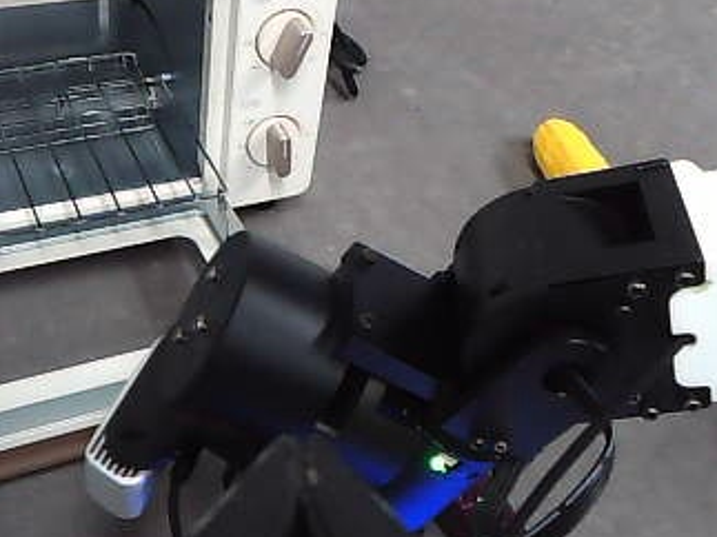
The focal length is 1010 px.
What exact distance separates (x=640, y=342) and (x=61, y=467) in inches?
12.96

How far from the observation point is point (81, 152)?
0.67 meters

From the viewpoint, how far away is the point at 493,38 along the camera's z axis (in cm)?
92.1

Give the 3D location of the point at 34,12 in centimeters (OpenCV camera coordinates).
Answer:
(-22.9, -18.1, 70.0)

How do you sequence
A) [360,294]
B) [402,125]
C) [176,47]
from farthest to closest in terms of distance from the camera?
[402,125], [176,47], [360,294]

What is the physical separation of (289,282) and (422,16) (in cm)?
63.0

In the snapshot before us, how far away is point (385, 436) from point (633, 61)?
65.1cm

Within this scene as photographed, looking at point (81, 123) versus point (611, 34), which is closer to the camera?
point (81, 123)

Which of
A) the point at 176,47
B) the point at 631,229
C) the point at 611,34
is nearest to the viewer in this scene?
the point at 631,229

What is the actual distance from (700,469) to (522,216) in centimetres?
31.4

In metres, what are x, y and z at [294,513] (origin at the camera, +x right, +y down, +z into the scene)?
(-0.007, 0.026, 0.108)

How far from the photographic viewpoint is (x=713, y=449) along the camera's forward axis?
60.7 cm

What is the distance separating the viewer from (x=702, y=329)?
0.33 meters

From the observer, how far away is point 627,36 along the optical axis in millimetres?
957

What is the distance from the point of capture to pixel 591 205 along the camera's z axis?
34.6cm

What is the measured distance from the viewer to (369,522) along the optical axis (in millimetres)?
104

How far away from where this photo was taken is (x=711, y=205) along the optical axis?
330 millimetres

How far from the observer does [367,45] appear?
0.89 meters

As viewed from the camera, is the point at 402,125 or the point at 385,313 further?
the point at 402,125

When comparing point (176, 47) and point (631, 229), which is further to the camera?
point (176, 47)

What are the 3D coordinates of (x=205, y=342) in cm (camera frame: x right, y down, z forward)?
(-5.4, 2.6, 35.4)

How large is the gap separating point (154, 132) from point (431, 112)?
9.50 inches

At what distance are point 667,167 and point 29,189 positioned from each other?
0.43m
